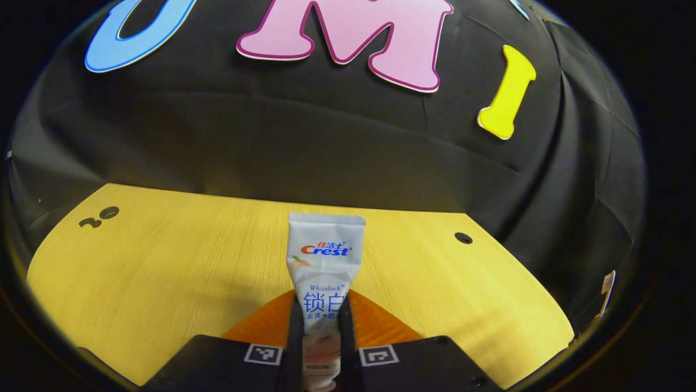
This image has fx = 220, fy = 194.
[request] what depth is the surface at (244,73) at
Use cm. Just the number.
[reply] 25.8
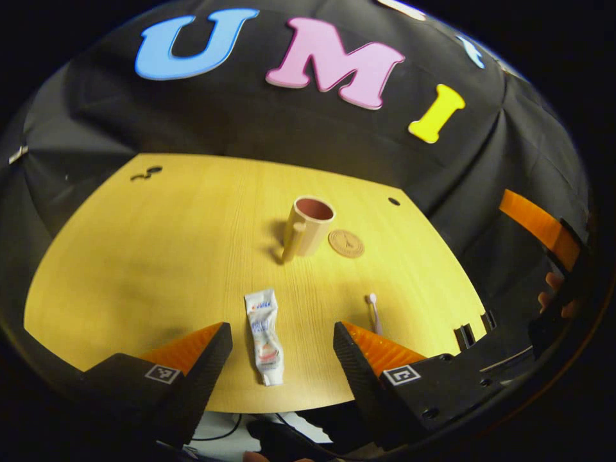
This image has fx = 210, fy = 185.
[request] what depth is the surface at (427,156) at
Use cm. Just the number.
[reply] 68.3
